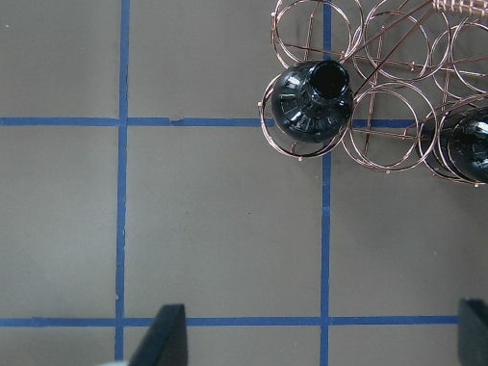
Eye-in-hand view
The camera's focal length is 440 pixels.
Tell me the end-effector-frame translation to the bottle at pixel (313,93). 0.5 cm right, 8.1 cm up, 13.4 cm forward
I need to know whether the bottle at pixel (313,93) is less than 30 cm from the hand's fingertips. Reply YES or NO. YES
